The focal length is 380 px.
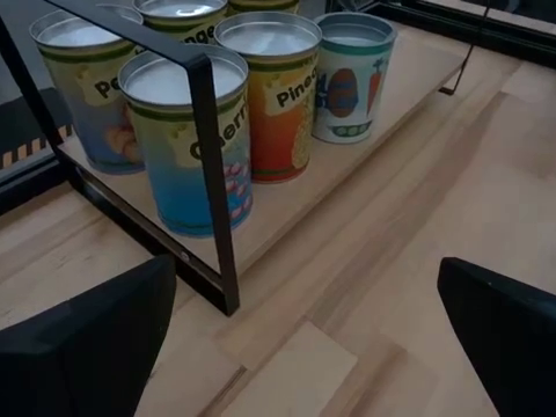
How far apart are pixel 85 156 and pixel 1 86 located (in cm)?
232.5

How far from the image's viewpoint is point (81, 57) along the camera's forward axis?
21.6cm

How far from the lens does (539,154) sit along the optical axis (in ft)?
1.268

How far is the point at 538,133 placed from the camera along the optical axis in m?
0.411

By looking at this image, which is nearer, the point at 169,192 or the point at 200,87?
the point at 200,87

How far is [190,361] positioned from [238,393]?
0.119ft

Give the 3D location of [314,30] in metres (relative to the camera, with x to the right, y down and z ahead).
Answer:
(0.023, -0.112, 0.237)

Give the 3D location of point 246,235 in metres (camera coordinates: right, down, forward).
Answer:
(-0.021, 0.018, 0.248)

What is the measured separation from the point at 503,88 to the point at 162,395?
20.24 inches

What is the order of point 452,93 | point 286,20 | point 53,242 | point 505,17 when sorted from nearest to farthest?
point 286,20, point 53,242, point 452,93, point 505,17

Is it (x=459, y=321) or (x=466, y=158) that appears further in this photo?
(x=466, y=158)

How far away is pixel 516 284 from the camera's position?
8.5 cm

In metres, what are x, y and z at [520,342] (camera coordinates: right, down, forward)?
(0.050, 0.027, 0.075)

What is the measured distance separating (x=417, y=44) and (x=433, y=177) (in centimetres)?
20.7

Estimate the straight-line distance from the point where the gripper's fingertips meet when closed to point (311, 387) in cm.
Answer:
14.7

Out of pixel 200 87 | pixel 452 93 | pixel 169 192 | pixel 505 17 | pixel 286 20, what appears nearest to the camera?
pixel 200 87

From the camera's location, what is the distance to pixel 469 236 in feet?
1.014

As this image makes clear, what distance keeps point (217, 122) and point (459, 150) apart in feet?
1.064

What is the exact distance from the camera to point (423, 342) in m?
0.247

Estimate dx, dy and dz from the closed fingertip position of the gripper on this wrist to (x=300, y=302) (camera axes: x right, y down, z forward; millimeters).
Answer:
(5, 47, 156)

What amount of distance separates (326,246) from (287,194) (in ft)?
0.185

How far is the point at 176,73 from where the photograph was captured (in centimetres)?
20.1

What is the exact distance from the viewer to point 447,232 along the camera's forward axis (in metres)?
0.312

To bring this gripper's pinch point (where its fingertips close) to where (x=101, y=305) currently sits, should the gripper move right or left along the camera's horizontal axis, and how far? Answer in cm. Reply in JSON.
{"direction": "left", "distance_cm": 4.5}

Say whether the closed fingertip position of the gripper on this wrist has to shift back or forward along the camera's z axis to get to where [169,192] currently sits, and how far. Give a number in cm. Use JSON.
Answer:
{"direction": "forward", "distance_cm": 10.8}

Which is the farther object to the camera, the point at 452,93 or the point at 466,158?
the point at 452,93

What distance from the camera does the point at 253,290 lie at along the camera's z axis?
10.69 inches
